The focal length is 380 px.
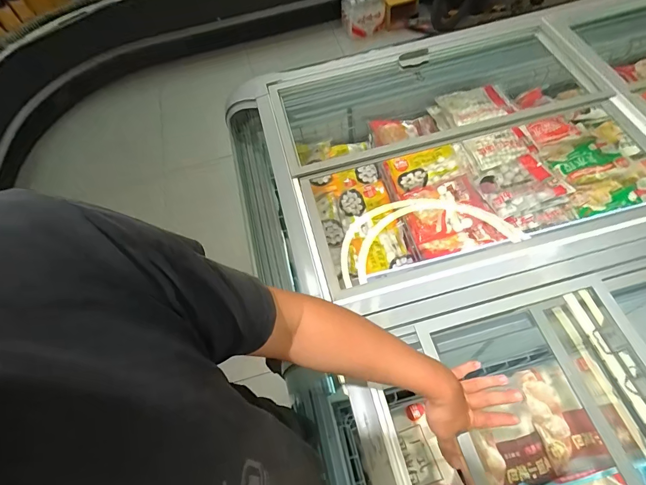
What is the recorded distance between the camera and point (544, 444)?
0.896 meters

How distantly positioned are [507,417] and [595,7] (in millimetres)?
1236

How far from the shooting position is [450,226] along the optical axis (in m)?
1.098

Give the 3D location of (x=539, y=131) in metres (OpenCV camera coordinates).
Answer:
(0.716, -0.367, 1.256)

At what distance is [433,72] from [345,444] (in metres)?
1.140

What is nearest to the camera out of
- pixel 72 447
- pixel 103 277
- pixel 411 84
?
pixel 72 447

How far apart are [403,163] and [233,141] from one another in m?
0.562

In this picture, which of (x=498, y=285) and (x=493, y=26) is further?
(x=493, y=26)

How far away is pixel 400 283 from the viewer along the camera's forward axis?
69.9cm

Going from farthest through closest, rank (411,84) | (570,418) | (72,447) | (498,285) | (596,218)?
1. (411,84)
2. (570,418)
3. (596,218)
4. (498,285)
5. (72,447)

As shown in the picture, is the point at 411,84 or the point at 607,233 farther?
the point at 411,84

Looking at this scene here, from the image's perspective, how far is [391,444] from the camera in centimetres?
57.4

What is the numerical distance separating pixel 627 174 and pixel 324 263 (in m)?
0.914

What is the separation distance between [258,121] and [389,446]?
3.259 feet

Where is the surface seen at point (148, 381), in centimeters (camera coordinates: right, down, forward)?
(-10.4, 8.3, 22.6)

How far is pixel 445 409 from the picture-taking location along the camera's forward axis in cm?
50.0

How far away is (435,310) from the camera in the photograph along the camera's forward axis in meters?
0.657

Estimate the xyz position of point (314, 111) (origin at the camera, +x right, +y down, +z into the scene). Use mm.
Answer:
(-30, -468, 1356)

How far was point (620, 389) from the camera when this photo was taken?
1.051 metres

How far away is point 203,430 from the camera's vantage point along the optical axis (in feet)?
0.818

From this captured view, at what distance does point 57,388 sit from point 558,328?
1040 mm

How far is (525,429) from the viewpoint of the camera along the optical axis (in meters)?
0.888
